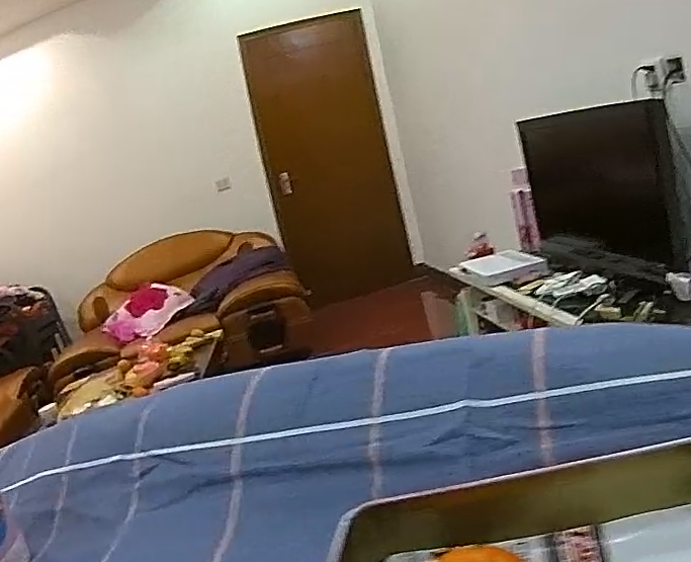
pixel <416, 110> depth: 151.3 in
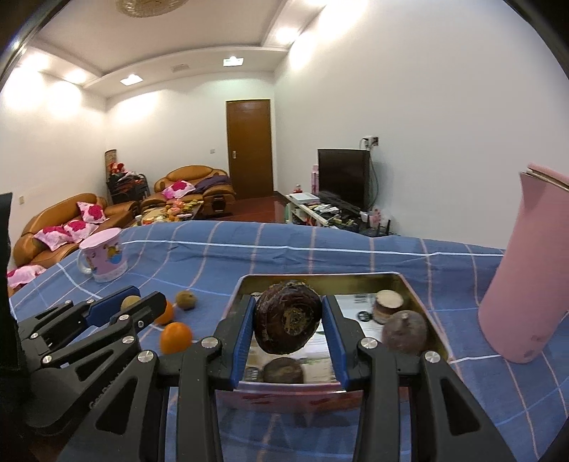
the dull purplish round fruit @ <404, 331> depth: 6.4 in
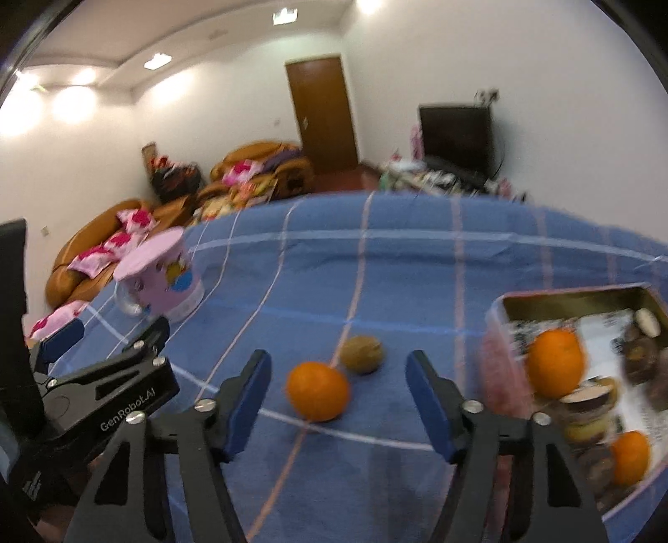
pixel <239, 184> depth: 109.7 in
